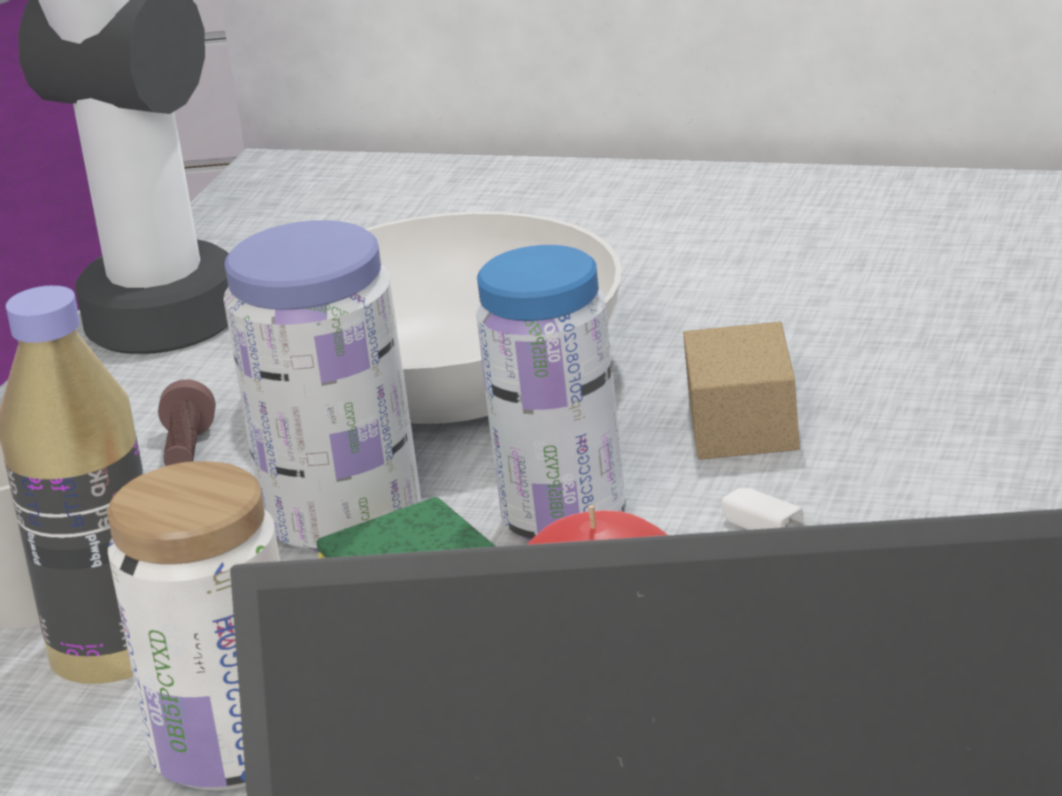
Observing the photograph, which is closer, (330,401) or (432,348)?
(330,401)

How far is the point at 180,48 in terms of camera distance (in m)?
1.50

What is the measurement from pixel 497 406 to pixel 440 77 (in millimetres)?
541

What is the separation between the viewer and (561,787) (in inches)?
35.97

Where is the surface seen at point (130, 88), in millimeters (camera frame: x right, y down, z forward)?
(-218, -169, 1467)

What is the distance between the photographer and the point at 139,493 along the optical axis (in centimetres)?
112.3

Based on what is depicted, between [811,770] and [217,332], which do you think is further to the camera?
[217,332]

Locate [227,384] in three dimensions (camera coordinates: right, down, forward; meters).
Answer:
(-0.169, -0.008, 1.499)

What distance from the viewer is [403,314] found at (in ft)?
4.99

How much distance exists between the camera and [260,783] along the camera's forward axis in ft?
3.03

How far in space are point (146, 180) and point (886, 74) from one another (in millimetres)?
471

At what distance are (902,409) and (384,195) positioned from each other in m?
0.46

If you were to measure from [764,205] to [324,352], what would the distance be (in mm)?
457

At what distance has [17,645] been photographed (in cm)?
127.3

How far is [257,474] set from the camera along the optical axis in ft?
4.32

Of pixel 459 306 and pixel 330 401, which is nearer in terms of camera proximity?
pixel 330 401

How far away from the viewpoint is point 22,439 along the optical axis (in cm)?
118.1

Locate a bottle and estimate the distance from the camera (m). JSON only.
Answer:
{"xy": [67, 481], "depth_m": 1.187}
